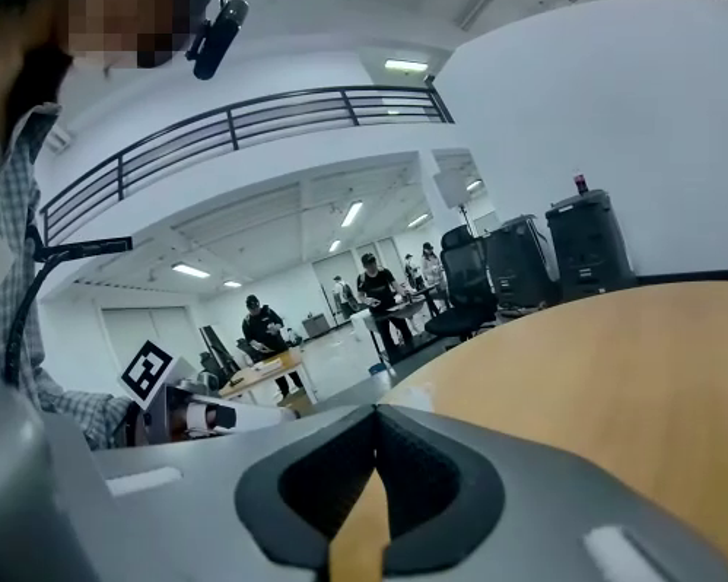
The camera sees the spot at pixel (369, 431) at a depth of 9.1 centimeters.
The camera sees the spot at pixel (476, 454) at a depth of 5.6 centimeters.
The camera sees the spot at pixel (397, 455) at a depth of 8.0 centimeters.
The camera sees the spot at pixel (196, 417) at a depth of 16.3 centimeters.
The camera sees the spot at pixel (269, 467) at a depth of 5.6 centimeters.
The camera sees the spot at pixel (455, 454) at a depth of 5.8 centimeters.
